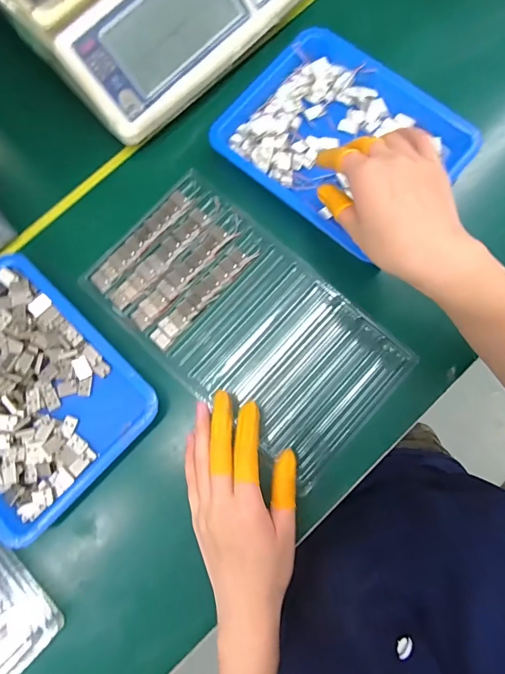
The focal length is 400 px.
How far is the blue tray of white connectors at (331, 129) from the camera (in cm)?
39.1
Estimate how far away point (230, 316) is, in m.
0.37
